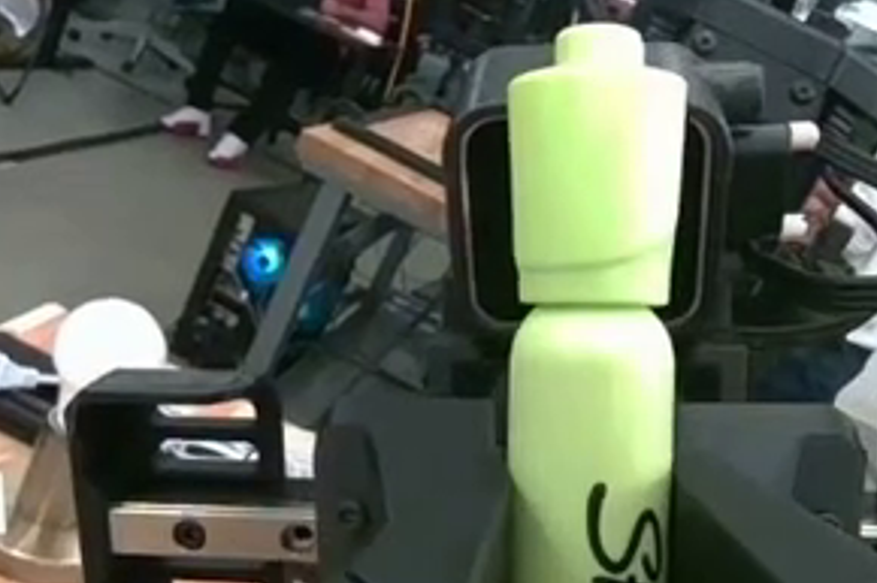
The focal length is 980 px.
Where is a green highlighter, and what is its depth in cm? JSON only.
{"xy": [600, 104], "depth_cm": 9.2}
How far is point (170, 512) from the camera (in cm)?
17.6
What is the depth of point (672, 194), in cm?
9.8
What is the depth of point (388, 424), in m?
0.156
